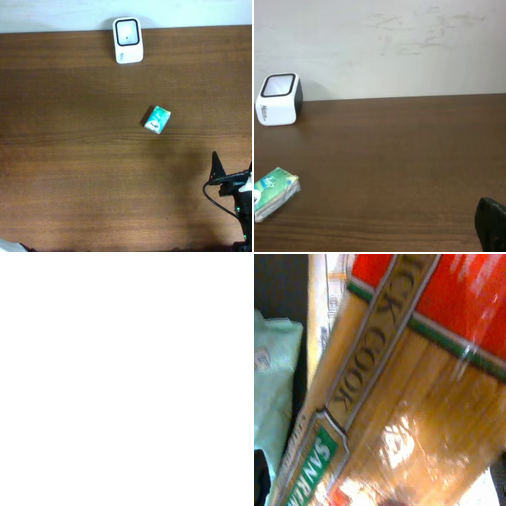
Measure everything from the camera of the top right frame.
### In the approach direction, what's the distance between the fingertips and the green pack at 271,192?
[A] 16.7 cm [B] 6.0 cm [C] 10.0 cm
A

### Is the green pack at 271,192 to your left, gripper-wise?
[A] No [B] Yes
B

